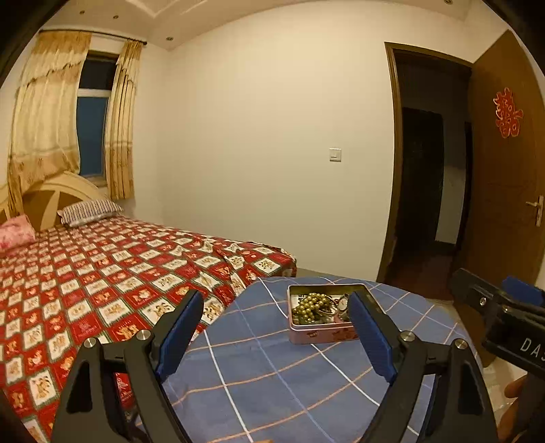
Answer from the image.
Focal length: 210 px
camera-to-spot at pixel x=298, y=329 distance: 355 millimetres
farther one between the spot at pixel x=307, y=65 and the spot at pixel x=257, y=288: the spot at pixel x=307, y=65
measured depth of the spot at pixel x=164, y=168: 2131 millimetres
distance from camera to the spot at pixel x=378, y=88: 1133 millimetres
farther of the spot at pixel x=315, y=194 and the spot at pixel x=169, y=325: the spot at pixel x=315, y=194
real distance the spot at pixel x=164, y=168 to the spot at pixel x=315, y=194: 1768 millimetres
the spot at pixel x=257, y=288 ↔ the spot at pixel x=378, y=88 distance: 1596 millimetres
